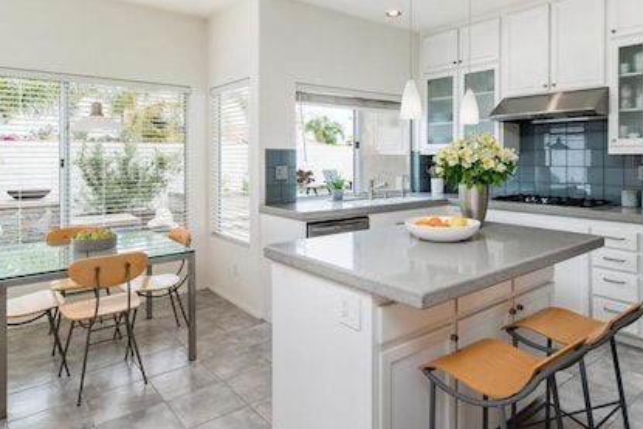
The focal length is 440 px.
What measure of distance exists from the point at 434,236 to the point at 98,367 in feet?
7.94

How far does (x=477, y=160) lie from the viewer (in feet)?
7.46

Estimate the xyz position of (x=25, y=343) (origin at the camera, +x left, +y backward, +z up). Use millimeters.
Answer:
(2187, -3606, -942)

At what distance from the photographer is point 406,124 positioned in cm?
494

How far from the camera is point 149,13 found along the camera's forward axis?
419 centimetres

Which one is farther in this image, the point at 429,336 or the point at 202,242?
the point at 202,242

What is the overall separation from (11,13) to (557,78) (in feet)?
14.7

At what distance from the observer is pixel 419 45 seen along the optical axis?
189 inches

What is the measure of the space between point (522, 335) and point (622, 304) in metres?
1.40

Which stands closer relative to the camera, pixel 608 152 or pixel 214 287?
pixel 608 152

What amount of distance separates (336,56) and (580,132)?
2370 mm

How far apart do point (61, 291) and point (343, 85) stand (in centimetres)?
286

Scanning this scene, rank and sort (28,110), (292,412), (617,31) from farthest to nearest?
(28,110) > (617,31) > (292,412)

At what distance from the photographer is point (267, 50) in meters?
3.72

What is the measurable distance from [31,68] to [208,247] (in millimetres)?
2167

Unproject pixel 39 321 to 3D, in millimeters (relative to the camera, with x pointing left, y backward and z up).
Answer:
(2351, -4045, -881)

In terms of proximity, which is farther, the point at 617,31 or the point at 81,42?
the point at 81,42

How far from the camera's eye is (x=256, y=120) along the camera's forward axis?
3774 millimetres

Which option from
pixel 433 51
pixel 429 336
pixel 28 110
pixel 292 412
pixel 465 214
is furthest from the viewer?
pixel 433 51

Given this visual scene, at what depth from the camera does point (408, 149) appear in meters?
4.99

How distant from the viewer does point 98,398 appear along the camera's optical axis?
2.75 m

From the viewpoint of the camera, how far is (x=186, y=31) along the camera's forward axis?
4403 millimetres

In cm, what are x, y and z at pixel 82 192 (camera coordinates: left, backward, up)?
(208, -410, 21)
